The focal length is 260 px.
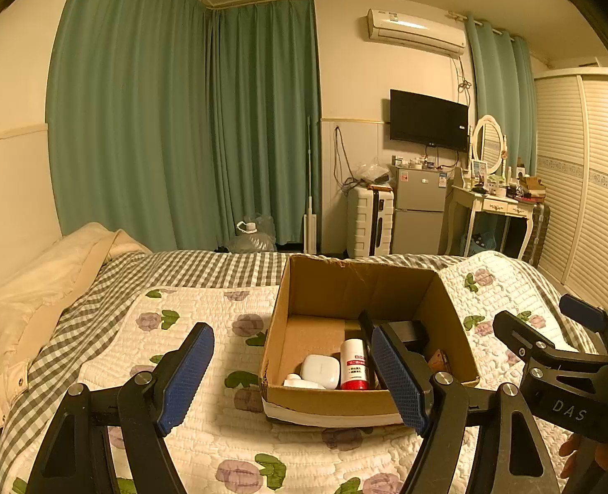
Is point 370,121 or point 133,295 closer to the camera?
point 133,295

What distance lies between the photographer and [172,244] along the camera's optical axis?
4.753 ft

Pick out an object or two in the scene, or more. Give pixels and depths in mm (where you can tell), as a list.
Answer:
- flowered quilt [218, 453]: 187 mm
- wardrobe [583, 183]
- suitcase [370, 221]: 1735 mm
- checked sheet [94, 300]: 365 mm
- open cardboard box [326, 283]: 354 mm
- cream duvet [32, 300]

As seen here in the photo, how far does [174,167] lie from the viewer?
1436 millimetres

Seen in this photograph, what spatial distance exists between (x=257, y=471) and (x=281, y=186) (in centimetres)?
212.9

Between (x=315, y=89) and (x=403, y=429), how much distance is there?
7.230ft

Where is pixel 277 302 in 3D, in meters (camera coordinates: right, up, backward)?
(-0.027, -0.058, -0.261)

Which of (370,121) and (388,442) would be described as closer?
(388,442)

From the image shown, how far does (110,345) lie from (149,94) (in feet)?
4.644

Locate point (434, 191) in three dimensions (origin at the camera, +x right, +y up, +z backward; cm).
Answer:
(95.2, 41.3, -166.4)

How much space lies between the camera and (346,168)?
2.032 meters

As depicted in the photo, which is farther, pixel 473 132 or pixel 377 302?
pixel 473 132

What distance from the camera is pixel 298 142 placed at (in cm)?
204.3

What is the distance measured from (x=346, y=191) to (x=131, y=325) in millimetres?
1932

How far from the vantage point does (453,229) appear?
6.374 feet

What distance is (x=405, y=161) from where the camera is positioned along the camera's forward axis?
5.777 feet

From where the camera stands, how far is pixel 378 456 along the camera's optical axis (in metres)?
0.201

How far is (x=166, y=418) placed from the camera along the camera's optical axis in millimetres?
57
